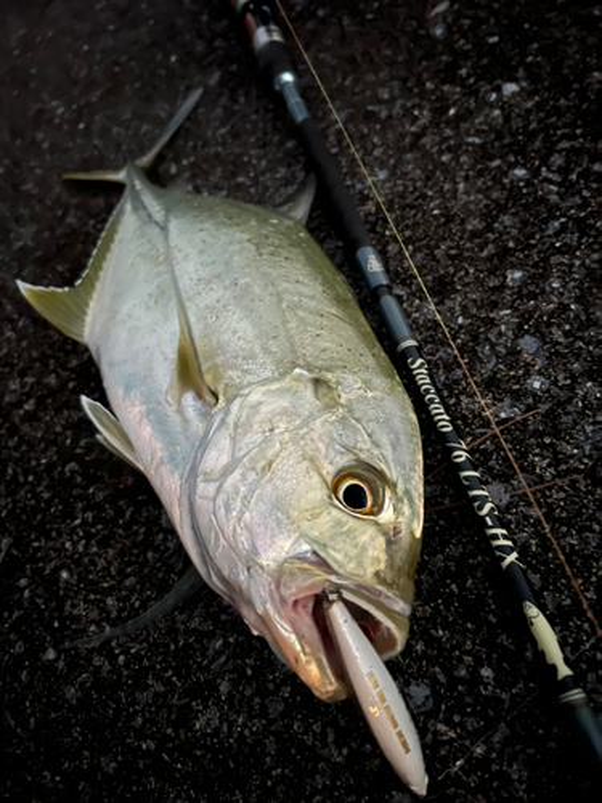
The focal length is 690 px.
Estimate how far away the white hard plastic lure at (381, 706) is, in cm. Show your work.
Opposite edges: (329, 591), (424, 796)
Actual size ≈ 8.7 cm
Size in pixels = √((424 - 329)² + (796 - 591)²) = 226 px
Distance = focal length × actual size / size in pixels = 690 × 8.7 / 226 = 26.6 cm
